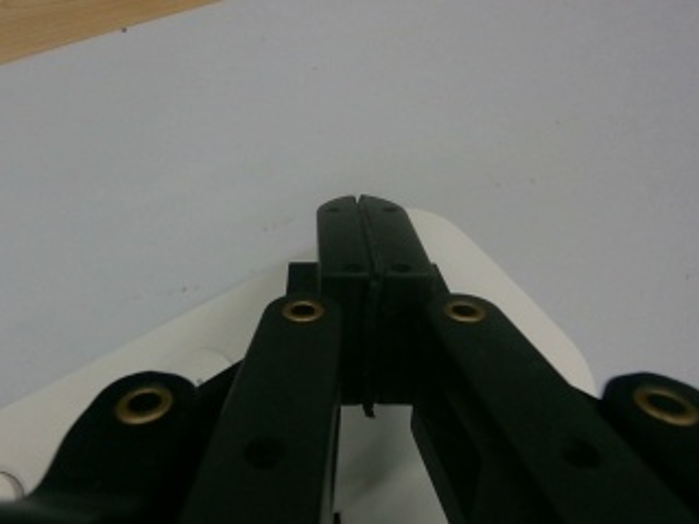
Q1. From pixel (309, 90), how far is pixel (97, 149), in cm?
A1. 8.8 centimeters

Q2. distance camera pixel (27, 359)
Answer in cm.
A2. 12.3 centimeters

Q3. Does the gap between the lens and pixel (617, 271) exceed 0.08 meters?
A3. yes

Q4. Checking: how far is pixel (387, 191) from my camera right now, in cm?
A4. 17.2 centimeters

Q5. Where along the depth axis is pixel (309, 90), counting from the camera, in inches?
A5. 7.9 inches

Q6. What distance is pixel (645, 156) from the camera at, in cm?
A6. 19.8 centimeters

